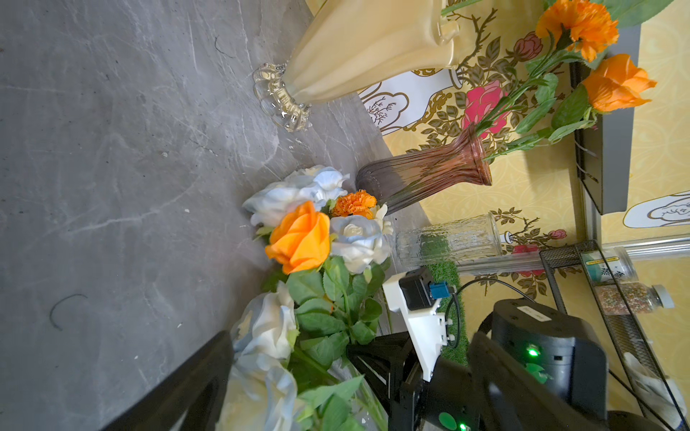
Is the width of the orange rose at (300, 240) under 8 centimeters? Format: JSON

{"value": true}

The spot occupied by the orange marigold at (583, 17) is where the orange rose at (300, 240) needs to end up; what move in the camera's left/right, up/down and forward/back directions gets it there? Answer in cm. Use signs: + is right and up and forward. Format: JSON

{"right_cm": 28.0, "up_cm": 20.8, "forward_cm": 2.2}

